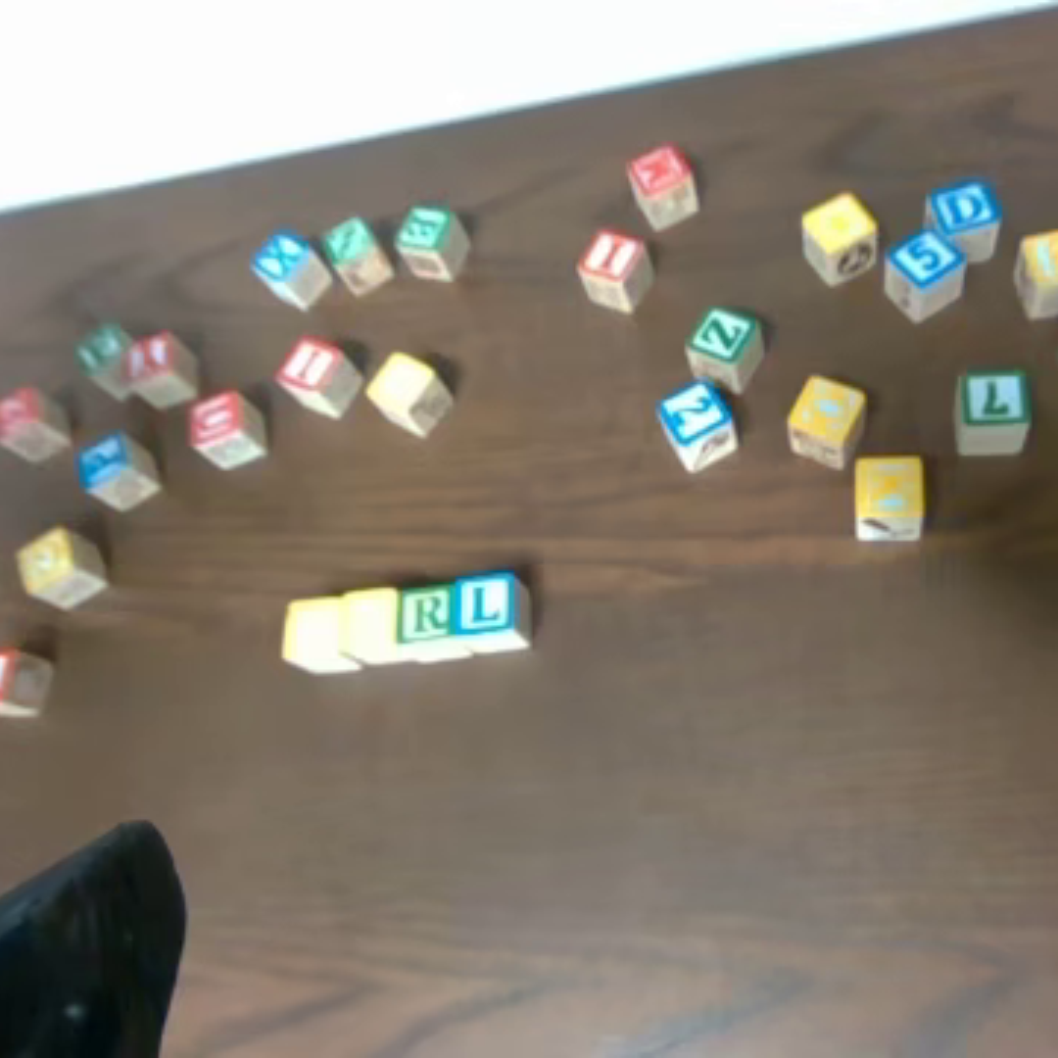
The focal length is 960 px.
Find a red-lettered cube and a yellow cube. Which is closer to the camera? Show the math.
Red-lettered cube: pixel (321, 377), depth ~ 54.4 cm
Yellow cube: pixel (889, 480), depth ~ 44.4 cm
Comparison: 44.4 < 54.4
Closer: yellow cube
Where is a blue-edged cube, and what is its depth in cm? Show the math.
Pixel: (692, 412)
Edge pixels: (680, 392), (717, 459)
Span in pixels = sqrt((717 - 680)**2 + (459 - 392)**2) = 77 px
Real span ~ 4.0 cm
Distance from the camera = focal length * real span / span in pixels = 960 * 4.0 / 77 = 49.9 cm
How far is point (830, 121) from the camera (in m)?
0.576
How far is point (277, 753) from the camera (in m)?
0.491
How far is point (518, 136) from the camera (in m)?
0.627
